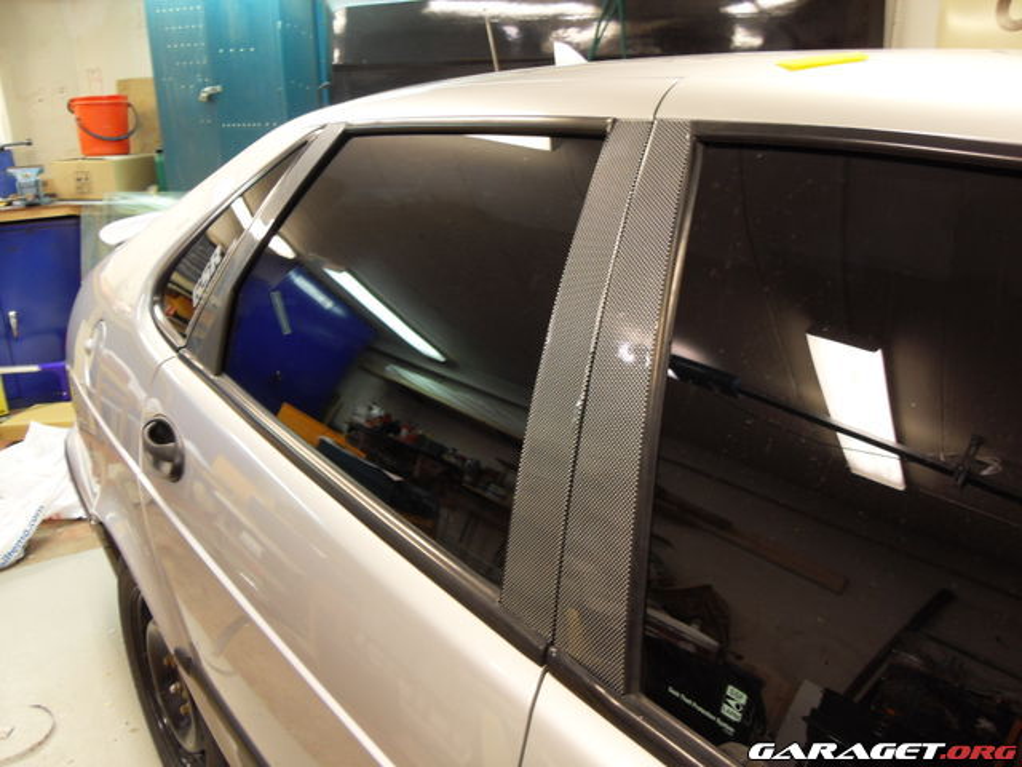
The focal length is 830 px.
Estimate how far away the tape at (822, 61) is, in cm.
86.2
